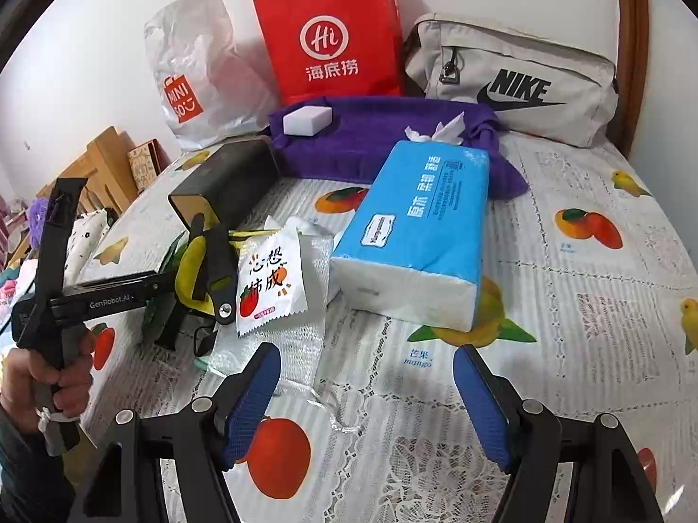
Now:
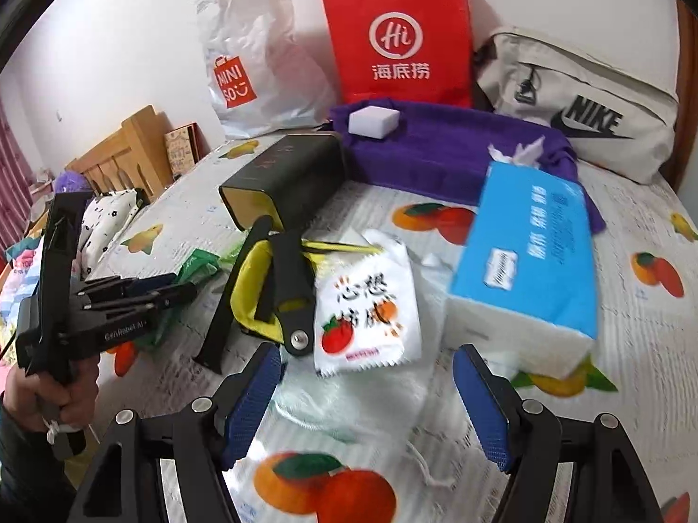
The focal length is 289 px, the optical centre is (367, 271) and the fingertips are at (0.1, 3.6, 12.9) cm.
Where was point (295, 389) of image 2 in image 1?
[223, 351]
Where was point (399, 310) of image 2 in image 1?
[288, 273]
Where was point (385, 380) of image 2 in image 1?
[290, 336]
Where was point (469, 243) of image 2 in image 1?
[357, 213]
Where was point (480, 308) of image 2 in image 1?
[359, 265]
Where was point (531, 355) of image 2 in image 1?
[428, 308]
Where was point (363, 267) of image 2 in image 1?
[268, 244]
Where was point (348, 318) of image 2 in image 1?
[255, 286]
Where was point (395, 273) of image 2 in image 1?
[288, 245]
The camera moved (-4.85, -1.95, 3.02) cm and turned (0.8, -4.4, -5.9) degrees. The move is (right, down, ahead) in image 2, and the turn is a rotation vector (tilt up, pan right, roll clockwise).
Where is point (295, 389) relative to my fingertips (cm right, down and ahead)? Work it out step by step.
Same point in image 1: (223, 351)
Lens distortion: too large to triangulate
Depth by eye ≈ 14.9 cm
Right of the camera ≈ -4.0 cm
Down from the camera ≈ 6.6 cm
From the fingertips = (right, down, depth) − fingertips = (-4.0, 6.6, 14.9) − (0.1, 3.6, 12.9) = (-4.1, 3.0, 2.0) cm
Between the fingers? no
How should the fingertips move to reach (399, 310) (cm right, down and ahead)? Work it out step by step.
Same point in image 1: (288, 273)
Lens distortion: small
Without the rotation = (288, 273) rotated by (-0.8, 4.4, 5.9) degrees = (311, 270)
Disparity in x = 311 − 399 = -88 px
Pixels from centre = 311 − 367 = -56 px
Depth = (focal length × move right − pixels from centre × move ahead) ÷ disparity = (289 × (-4.85) − (-56) × 3.02) ÷ (-88) = (-1401.65 − (-169.12)) ÷ (-88) = -1232.53 ÷ (-88) = 14.0 cm
Right of the camera = (x − centre x) × depth ÷ focal length = (399 − 367) × 14.0 ÷ 289 = 1.6 cm
Down from the camera = (y − centre y) × depth ÷ focal length = (310 − 271) × 14.0 ÷ 289 = 1.9 cm
From the fingertips = (right, down, depth) − fingertips = (1.6, 1.9, 14.0) − (0.1, 3.6, 12.9) = (1.5, -1.7, 1.1) cm
Between the fingers? maybe
